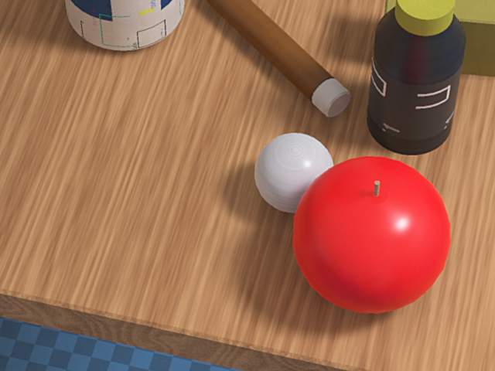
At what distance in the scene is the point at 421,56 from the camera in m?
0.87

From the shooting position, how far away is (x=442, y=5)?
33.85 inches

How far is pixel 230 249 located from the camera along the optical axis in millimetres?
904

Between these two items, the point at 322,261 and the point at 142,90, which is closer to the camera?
the point at 322,261

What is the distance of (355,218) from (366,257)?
0.02m

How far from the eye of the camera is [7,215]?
3.005ft

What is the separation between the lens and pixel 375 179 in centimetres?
84.0

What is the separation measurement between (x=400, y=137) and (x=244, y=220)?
98 mm

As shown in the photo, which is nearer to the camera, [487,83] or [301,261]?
[301,261]

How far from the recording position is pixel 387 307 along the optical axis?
84.8cm

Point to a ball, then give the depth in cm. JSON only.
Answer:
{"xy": [289, 168], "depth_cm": 88.4}

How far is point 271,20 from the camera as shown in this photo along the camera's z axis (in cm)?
97.1

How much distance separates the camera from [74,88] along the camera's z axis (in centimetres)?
96.4

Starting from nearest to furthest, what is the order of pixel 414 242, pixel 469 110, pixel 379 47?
pixel 414 242
pixel 379 47
pixel 469 110

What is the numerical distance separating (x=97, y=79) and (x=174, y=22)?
5.6cm

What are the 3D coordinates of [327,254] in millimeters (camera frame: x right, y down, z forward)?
(40, 34, 834)

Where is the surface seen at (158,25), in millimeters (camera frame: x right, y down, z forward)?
(-51, -91, 965)

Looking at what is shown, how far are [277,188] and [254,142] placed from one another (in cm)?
6.1
